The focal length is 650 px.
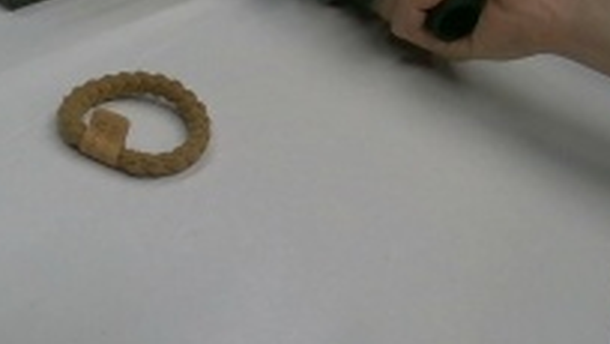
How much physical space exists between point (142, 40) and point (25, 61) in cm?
5.7

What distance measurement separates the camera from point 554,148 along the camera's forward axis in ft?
1.094

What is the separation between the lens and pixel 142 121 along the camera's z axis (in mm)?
255

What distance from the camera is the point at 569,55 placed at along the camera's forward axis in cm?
32.0

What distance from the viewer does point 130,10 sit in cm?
31.9

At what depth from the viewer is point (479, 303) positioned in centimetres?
23.3

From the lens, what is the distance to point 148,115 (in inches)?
10.17

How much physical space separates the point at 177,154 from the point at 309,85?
98 millimetres

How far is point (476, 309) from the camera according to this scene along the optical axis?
231 mm

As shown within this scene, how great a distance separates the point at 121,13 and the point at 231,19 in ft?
0.187

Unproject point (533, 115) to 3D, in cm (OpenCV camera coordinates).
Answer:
(11.6, -2.8, 35.3)

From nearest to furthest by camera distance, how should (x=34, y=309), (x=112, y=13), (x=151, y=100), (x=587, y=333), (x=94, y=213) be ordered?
(x=34, y=309), (x=94, y=213), (x=587, y=333), (x=151, y=100), (x=112, y=13)

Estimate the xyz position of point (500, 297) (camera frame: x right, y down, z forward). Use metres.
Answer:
(0.070, 0.046, 0.239)

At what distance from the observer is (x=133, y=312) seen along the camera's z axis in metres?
0.186

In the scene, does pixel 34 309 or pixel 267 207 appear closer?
pixel 34 309

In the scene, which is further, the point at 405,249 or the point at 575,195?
the point at 575,195

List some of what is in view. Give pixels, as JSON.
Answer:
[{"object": "braided tan ring", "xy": [133, 124]}]

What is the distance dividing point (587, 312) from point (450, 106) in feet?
0.415
